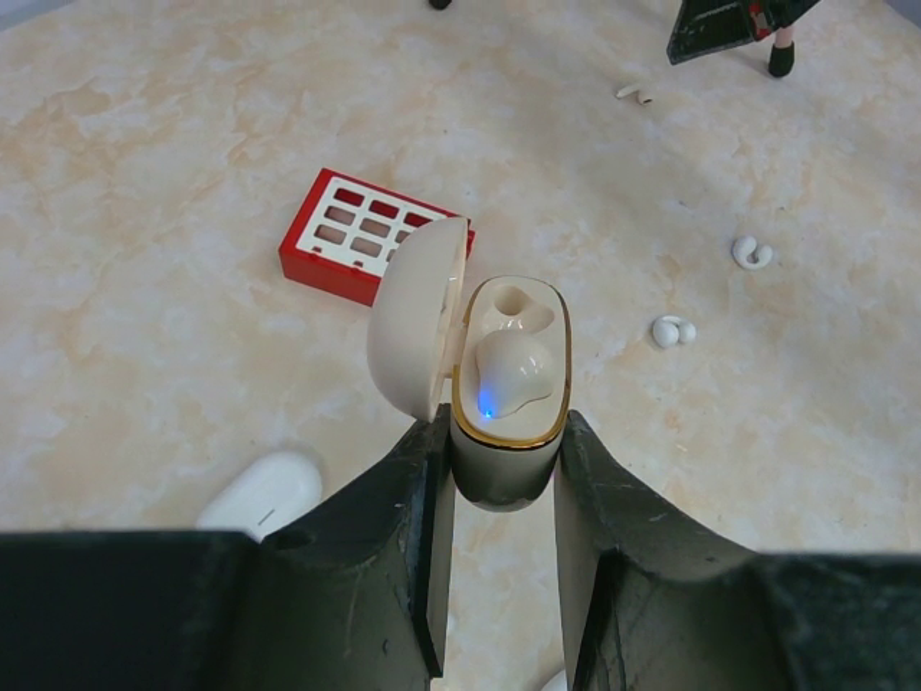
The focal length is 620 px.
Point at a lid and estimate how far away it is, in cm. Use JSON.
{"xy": [413, 320], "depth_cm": 11.3}
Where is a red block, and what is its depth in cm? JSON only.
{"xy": [354, 222], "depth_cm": 36.3}
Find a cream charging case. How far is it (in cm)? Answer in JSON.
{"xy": [490, 344], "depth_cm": 11.3}
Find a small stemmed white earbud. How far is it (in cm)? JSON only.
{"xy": [672, 327], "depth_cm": 39.8}
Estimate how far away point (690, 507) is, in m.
0.365
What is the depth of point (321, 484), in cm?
33.3
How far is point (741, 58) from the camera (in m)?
0.538
